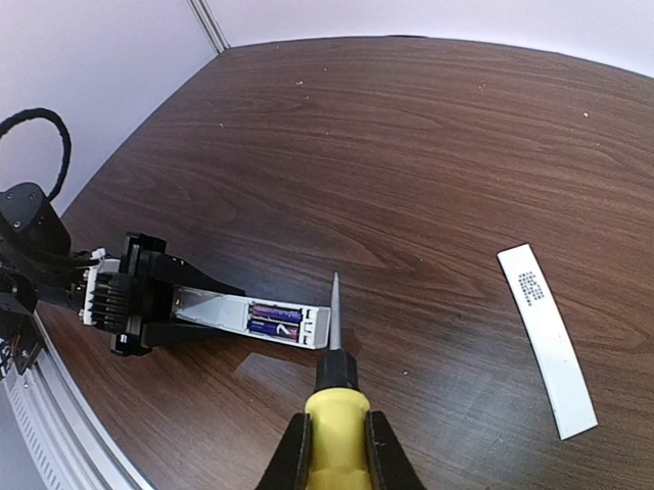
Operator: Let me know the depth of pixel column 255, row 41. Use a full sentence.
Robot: The camera is separated from pixel column 255, row 41 by 73.6 cm.
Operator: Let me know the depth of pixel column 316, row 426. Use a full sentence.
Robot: The camera is separated from pixel column 316, row 426 by 8.1 cm.
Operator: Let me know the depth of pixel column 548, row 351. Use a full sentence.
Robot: The camera is separated from pixel column 548, row 351 by 20.3 cm.
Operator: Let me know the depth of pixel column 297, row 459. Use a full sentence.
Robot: The camera is separated from pixel column 297, row 459 by 6.5 cm.
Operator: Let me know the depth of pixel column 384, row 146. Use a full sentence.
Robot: The camera is separated from pixel column 384, row 146 by 36.9 cm.
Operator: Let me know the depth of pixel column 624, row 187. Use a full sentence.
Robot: The camera is separated from pixel column 624, row 187 by 25.4 cm.
